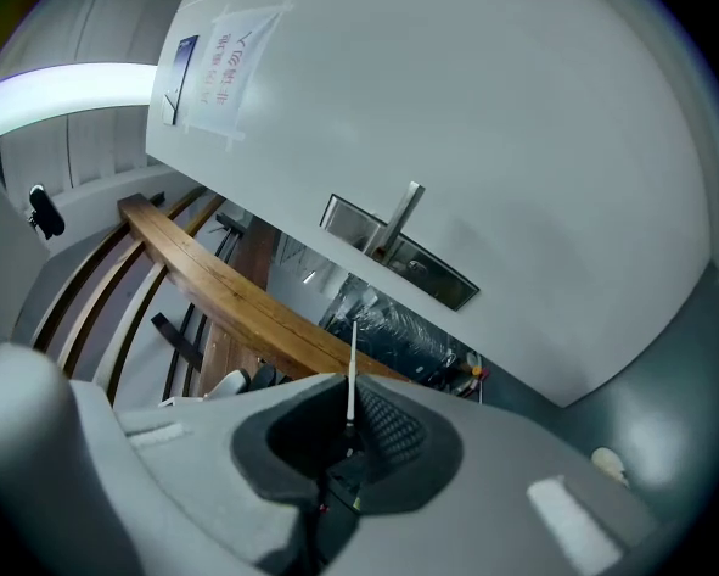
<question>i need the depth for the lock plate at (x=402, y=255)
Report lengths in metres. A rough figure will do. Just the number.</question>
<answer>0.33</answer>
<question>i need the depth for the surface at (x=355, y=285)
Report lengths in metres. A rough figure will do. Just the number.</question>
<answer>1.11</answer>
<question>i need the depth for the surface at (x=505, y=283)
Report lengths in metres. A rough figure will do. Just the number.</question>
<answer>0.30</answer>
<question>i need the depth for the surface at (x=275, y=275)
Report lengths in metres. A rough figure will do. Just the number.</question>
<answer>2.94</answer>
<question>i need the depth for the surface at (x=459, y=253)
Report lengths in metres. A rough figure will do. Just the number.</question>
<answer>0.30</answer>
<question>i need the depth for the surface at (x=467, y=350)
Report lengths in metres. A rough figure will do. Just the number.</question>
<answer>1.07</answer>
